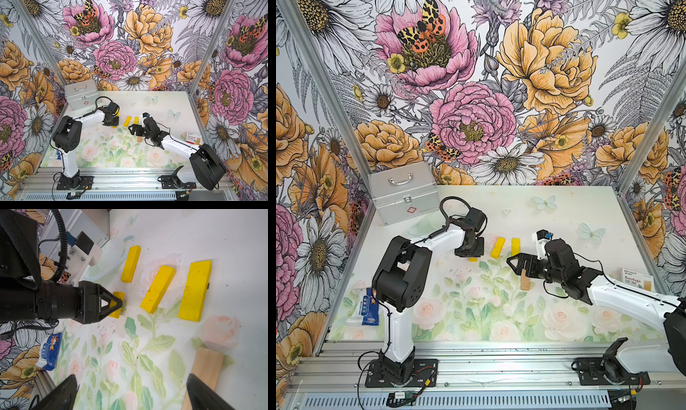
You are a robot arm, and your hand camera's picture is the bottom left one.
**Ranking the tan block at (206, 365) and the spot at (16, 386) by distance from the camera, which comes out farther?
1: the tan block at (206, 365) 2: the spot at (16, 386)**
2

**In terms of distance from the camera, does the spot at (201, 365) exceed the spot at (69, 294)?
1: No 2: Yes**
1

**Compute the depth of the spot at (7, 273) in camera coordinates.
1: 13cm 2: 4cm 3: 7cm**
1

